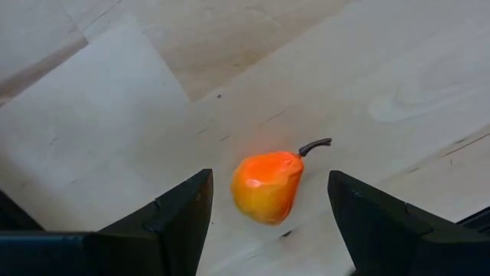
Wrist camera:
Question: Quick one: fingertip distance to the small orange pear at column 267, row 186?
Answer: From the fingertips, the distance to the small orange pear at column 267, row 186 comes to 0.9 cm.

